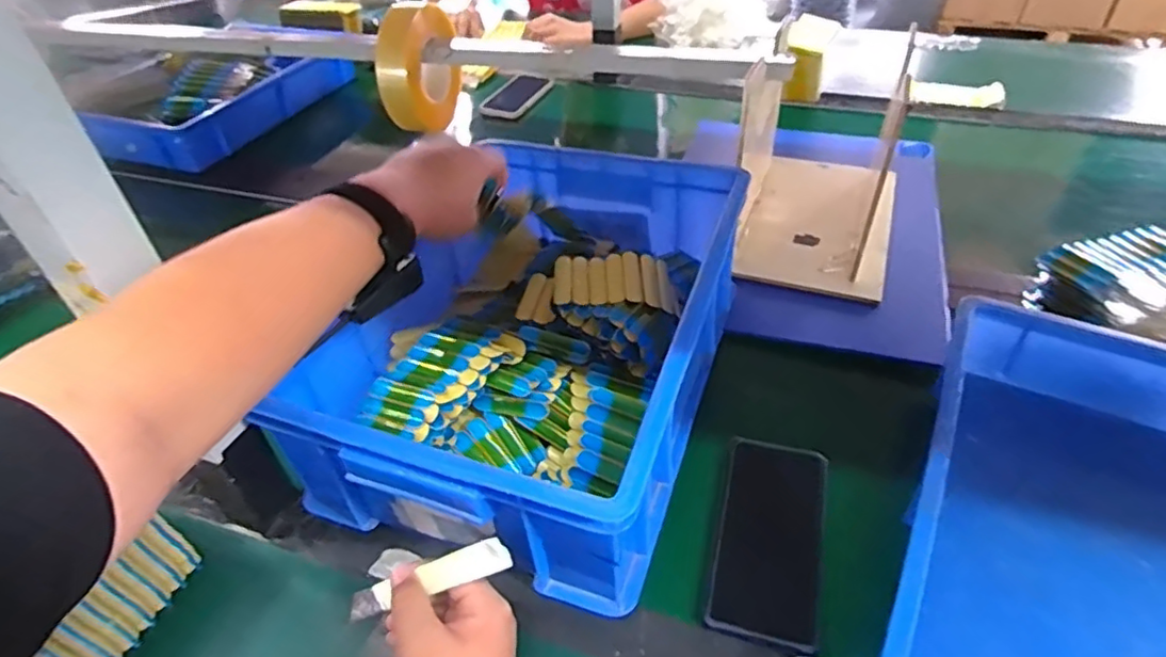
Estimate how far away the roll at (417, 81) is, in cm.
81.2
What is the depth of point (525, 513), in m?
0.506
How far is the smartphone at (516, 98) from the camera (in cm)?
112.9
